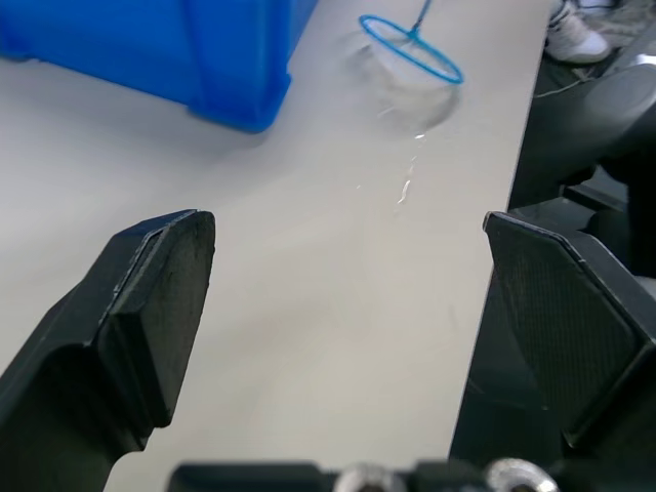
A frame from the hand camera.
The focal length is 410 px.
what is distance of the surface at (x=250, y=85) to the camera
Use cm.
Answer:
approx. 18.8 cm
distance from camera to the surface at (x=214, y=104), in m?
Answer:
approx. 0.203 m
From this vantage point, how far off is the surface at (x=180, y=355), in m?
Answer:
approx. 0.075 m
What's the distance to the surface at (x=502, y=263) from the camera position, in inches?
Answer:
approx. 3.6 in
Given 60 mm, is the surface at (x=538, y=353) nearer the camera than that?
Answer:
no
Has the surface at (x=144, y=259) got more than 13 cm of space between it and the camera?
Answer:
no
